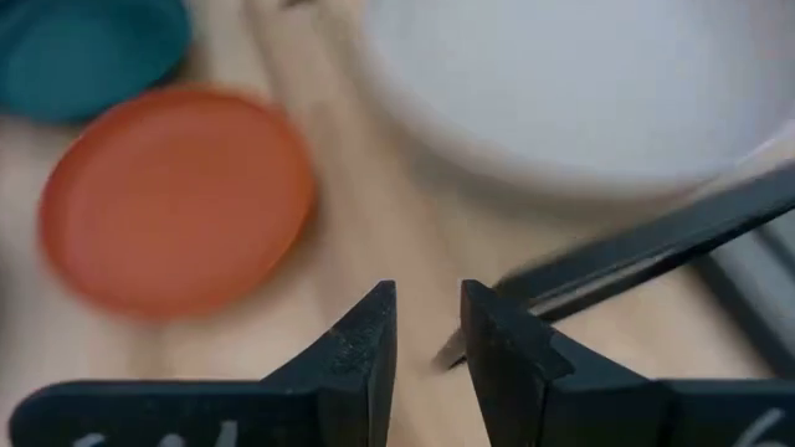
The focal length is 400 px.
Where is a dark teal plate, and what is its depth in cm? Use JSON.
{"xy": [90, 50], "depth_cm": 39.3}
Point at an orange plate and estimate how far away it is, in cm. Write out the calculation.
Pixel: (178, 199)
Edges: (88, 301), (262, 105)
Size in pixels = sqrt((262 - 88)**2 + (301 - 105)**2) = 262 px
Real size ~ 19.7 cm
Distance from the camera = focal length * real size / size in pixels = 400 * 19.7 / 262 = 30.1 cm
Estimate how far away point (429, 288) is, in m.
0.306
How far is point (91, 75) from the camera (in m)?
0.381
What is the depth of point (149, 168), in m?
0.333
